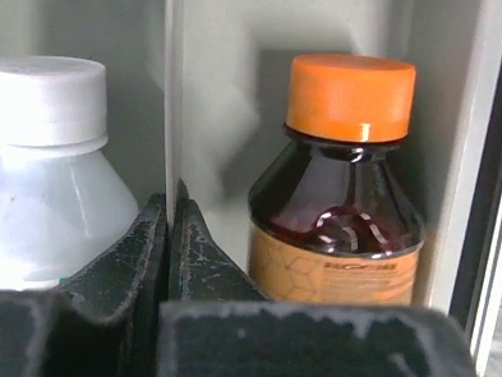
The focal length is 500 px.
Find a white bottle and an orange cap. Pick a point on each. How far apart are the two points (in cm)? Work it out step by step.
White bottle: pixel (47, 205), depth ≈ 10.9 cm
Orange cap: pixel (348, 97), depth ≈ 10.5 cm
Difference in the image plane ≈ 6.8 cm
Depth difference = 10.9 − 10.5 = 0.4 cm
Distance = √(difference in the image plane² + depth difference²) = √(6.8² + 0.4²) = 6.8 cm
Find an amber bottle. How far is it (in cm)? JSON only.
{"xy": [336, 231], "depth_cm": 11.0}
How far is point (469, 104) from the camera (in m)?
0.110
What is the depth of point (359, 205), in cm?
11.0
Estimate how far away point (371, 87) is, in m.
0.104
